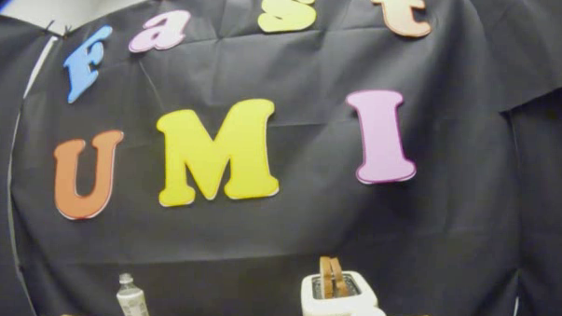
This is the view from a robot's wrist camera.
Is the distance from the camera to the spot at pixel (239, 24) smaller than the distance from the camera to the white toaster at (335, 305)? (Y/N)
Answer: N
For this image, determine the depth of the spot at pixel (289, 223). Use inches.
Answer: 29.8 inches
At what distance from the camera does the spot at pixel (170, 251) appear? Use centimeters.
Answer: 76.3 centimeters
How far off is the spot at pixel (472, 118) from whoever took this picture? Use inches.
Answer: 30.6 inches
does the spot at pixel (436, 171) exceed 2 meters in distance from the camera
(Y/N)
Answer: N
